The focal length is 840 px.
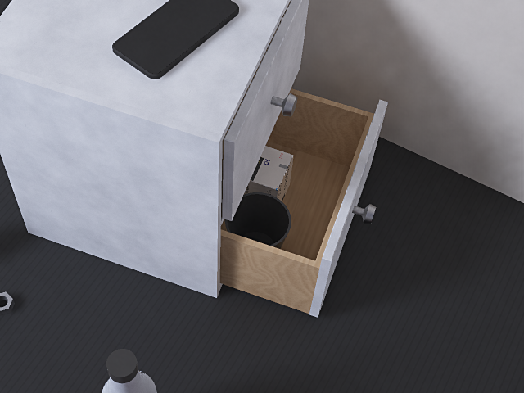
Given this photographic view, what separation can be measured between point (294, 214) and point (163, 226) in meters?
0.24

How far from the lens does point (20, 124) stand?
94.6cm

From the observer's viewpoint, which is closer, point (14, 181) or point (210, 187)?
point (210, 187)

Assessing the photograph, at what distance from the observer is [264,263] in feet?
3.44

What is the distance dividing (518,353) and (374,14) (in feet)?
1.60

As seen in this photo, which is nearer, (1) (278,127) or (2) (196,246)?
(2) (196,246)

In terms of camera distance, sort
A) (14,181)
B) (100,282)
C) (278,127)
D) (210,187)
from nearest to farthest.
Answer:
(210,187), (14,181), (100,282), (278,127)

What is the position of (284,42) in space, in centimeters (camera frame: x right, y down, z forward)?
(2.6, -17.5, 95.6)

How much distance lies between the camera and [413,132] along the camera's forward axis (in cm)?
125.2

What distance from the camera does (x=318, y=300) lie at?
1.07 meters

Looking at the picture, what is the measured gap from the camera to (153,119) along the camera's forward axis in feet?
2.81

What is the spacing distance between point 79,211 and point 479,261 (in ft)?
1.83

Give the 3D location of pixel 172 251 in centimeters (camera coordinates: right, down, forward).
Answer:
(-11.4, 7.0, 106.9)

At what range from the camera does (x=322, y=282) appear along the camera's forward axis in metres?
1.03

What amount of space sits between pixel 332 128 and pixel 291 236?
6.42 inches

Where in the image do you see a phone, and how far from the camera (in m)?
[173, 33], 0.911 m

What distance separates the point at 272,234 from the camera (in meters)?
1.16

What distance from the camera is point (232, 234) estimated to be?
1030 mm
